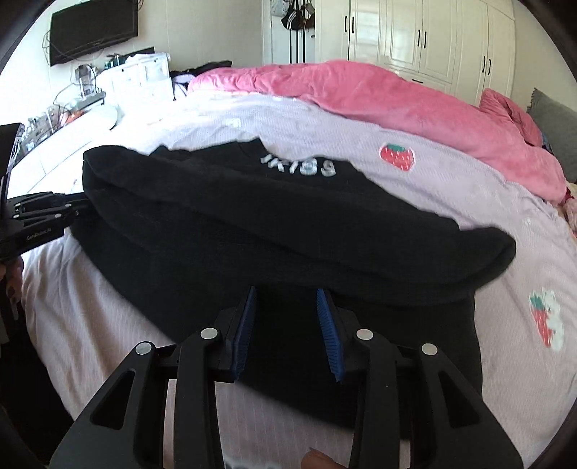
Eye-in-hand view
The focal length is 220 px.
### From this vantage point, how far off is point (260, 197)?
Around 0.149 metres.

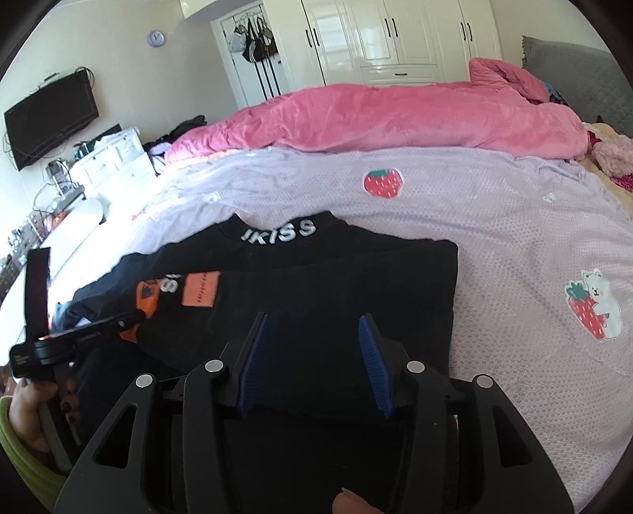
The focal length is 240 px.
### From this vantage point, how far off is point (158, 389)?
Around 0.061 metres.

